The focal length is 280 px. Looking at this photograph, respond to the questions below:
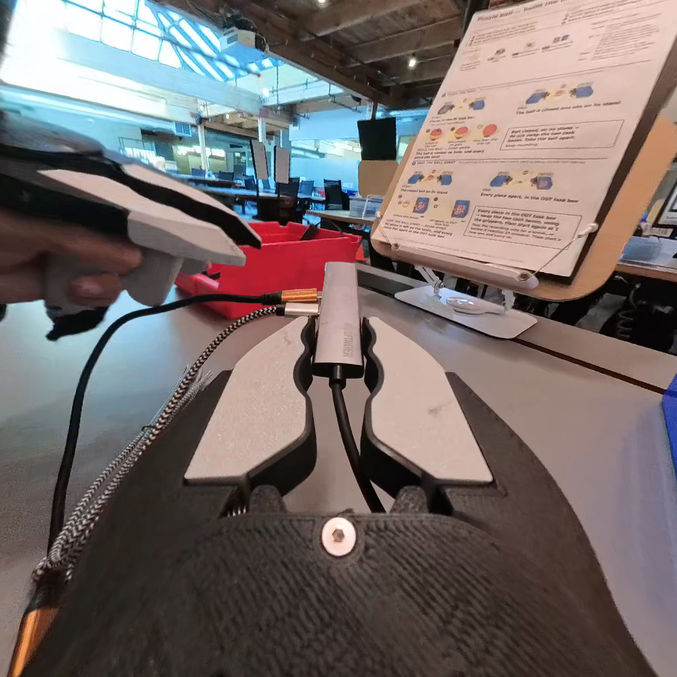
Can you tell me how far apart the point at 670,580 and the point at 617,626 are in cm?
20.5

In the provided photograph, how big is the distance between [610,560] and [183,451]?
0.792 feet

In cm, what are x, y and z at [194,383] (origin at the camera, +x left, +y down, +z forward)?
(13.7, 4.3, 27.1)

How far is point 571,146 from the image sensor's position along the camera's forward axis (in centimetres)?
36.4

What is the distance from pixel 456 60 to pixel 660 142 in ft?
1.15

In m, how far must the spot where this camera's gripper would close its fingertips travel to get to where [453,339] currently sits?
0.32

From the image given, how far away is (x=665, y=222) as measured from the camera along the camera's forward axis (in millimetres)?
1779

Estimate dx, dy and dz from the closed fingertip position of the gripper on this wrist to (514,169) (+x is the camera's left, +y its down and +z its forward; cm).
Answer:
(-24.5, -22.7, 25.1)

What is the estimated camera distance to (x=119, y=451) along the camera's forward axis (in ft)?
0.65

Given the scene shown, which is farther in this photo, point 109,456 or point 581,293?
point 581,293

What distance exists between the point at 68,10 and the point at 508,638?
25.109 feet

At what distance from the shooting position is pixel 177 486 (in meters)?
0.06

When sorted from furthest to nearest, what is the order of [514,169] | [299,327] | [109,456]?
1. [514,169]
2. [109,456]
3. [299,327]

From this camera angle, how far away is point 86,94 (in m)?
4.84

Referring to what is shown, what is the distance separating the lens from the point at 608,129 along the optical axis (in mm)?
347

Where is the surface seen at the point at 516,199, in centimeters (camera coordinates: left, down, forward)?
(-24.2, -19.0, 38.8)

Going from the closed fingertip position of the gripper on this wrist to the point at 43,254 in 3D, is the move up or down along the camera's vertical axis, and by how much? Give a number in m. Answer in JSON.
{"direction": "up", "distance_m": 0.041}

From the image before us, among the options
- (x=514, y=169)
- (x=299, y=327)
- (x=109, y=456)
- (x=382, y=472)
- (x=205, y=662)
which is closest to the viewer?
(x=205, y=662)

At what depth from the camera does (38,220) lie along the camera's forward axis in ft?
0.45

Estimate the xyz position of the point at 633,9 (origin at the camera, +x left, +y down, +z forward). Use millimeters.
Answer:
(-382, -427, 369)

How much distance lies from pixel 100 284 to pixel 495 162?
19.47 inches

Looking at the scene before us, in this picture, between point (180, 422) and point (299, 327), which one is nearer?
point (180, 422)

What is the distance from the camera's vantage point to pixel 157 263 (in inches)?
6.13

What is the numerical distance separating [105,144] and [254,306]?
6681 mm

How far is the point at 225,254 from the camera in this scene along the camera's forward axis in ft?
0.51

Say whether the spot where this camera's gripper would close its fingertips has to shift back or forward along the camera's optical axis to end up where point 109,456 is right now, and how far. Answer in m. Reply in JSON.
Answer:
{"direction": "forward", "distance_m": 0.049}
